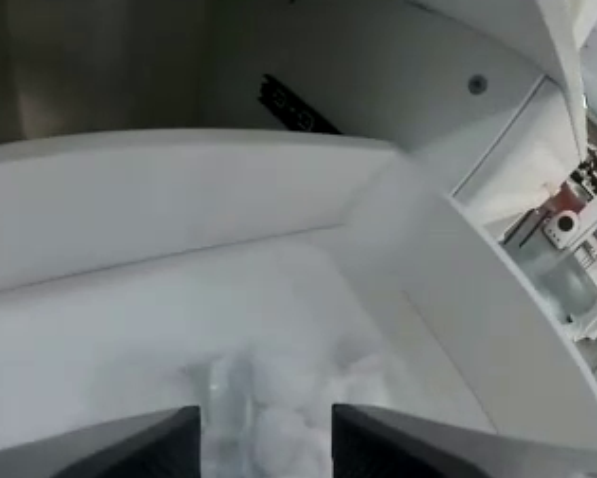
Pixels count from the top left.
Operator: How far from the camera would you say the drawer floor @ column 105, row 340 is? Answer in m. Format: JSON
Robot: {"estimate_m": 0.120}
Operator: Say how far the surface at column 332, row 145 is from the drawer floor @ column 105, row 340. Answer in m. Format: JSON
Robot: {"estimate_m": 0.173}
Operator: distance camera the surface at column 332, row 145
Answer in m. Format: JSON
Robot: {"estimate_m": 0.179}
